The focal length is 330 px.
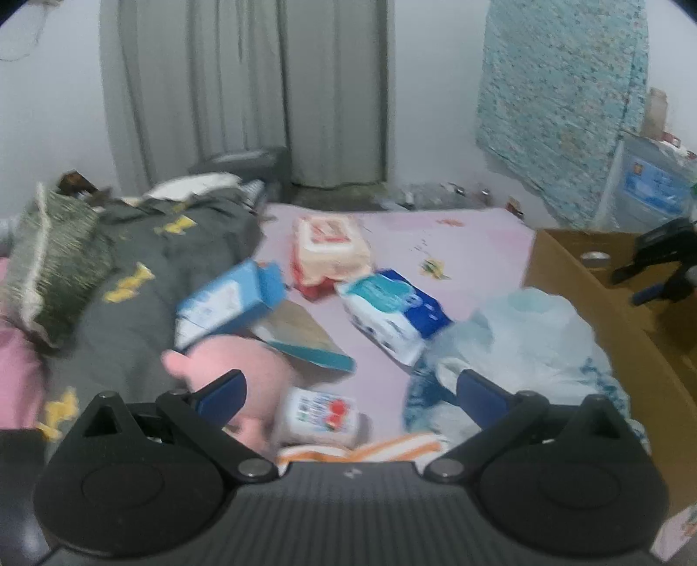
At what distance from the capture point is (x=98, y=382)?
237mm

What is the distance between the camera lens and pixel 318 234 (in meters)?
0.493

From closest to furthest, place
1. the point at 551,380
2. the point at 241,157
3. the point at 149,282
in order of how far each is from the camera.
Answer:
the point at 551,380
the point at 149,282
the point at 241,157

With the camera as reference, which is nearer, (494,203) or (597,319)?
(597,319)

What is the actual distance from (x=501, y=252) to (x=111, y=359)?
620mm

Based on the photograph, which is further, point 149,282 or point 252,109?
point 252,109

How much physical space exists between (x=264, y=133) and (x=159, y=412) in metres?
2.417

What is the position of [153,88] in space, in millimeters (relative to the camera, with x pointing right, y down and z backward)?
(-1497, -1582, -1726)

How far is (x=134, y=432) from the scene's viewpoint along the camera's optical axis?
6.4 centimetres

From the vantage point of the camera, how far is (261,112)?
198.5 cm

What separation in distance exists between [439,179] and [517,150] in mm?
686

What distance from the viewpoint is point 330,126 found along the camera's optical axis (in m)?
2.076

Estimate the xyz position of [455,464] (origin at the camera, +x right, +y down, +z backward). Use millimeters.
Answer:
(22, 36, -61)

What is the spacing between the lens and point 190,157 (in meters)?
2.106

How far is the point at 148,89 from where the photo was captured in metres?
1.717

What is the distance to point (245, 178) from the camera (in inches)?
65.87

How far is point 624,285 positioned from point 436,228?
404 millimetres
